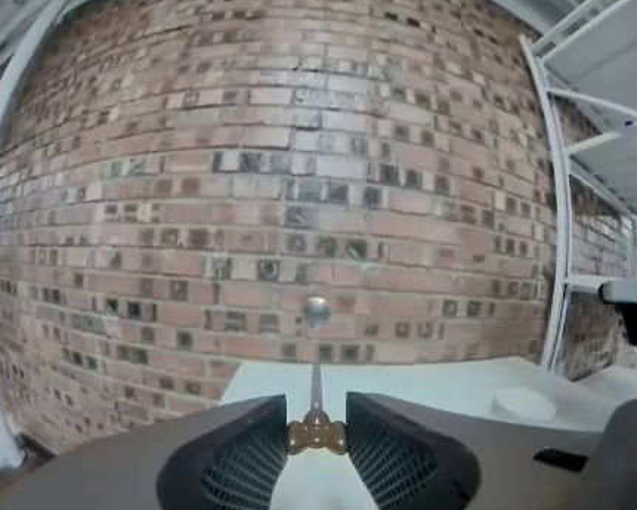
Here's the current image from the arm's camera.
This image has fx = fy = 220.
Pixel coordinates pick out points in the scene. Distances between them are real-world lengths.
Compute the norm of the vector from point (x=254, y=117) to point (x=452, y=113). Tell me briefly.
0.542 m or so.
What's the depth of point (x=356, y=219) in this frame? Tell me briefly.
0.507 m from the camera.
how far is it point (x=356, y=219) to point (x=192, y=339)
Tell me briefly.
Around 0.482 m, point to point.
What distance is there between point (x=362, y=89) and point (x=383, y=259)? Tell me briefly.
~0.451 m
